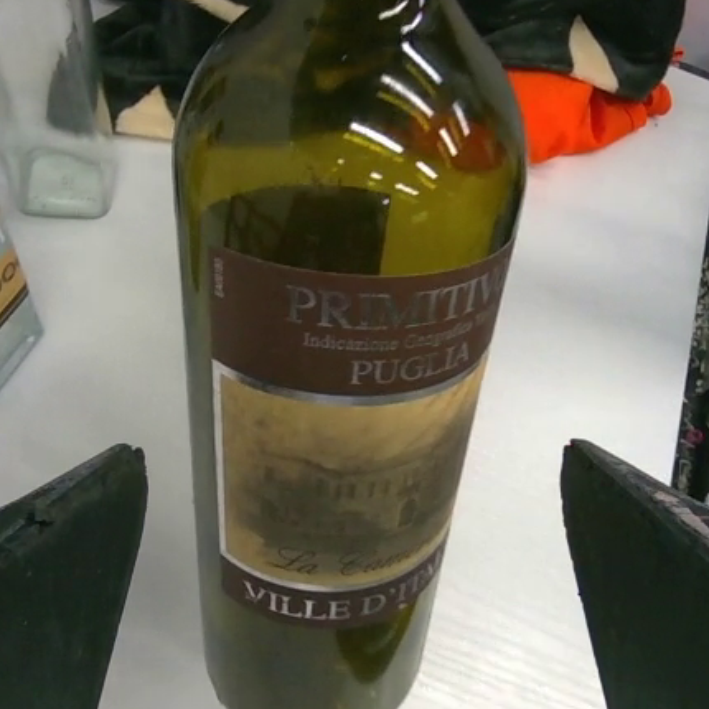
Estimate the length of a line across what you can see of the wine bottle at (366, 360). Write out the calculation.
True size ≈ 6.1 cm
Endpoints: (188, 360), (485, 360)
Size in pixels = 485 - 188 = 297 px
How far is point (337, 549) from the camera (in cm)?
15.8
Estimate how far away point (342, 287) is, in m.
0.12
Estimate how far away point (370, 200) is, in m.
0.12
